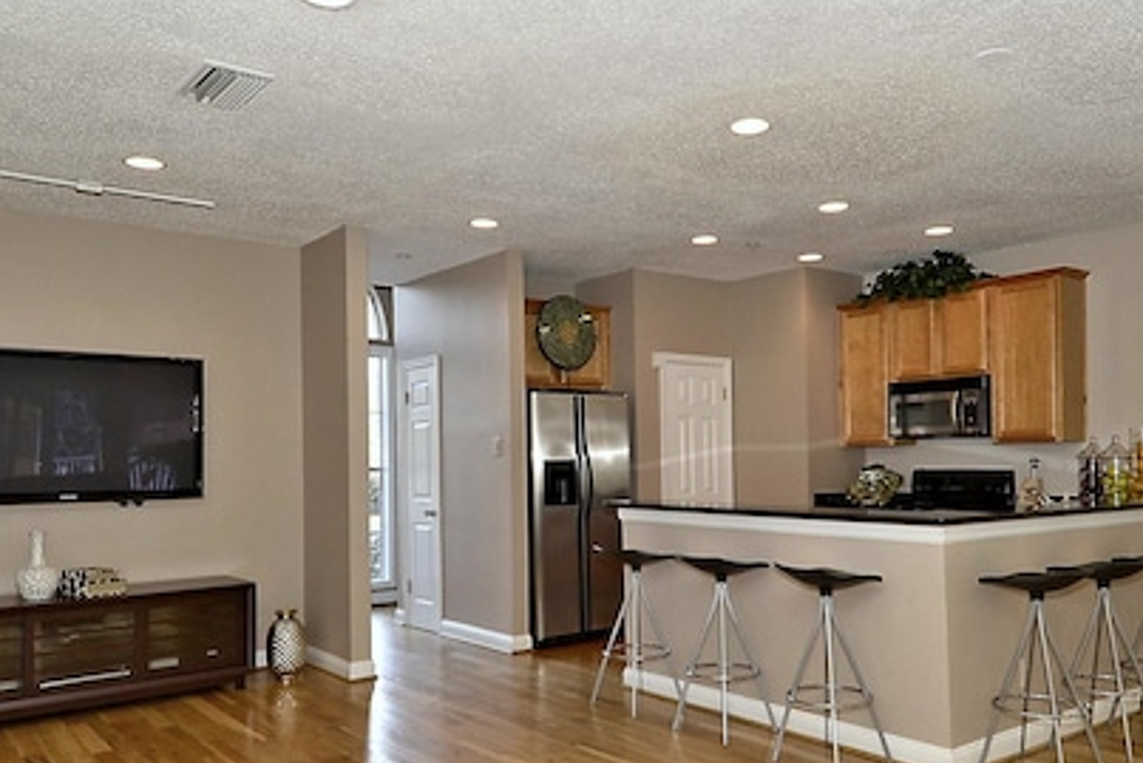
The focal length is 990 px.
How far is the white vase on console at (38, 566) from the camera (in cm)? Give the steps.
Edge pixels: (44, 532), (22, 600)
Real size ≈ 36.2 cm
Size in pixels = √((44 − 22)² + (600 − 532)²) = 71 px
Depth = focal length × real size ÷ size in pixels = 990 × 36.2 ÷ 71 = 504.8 cm
